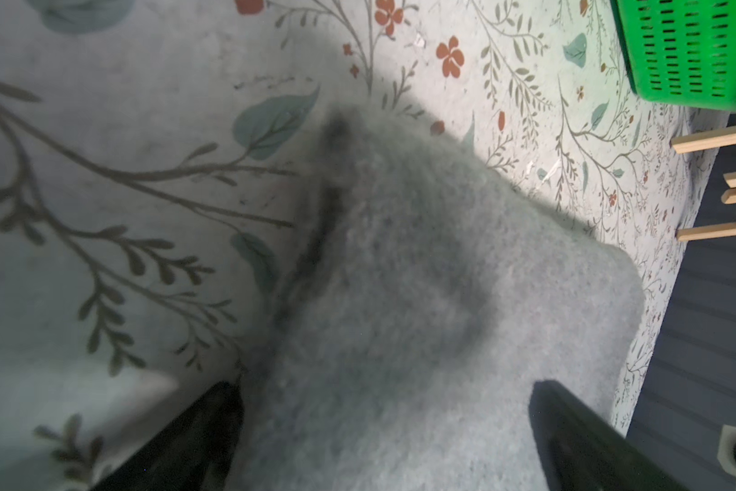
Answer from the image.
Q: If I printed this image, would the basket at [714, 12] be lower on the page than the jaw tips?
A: No
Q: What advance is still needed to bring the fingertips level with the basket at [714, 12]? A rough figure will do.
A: 6 inches
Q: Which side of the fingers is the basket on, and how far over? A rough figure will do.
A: 8 inches to the right
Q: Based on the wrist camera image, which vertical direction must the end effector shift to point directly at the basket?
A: Up
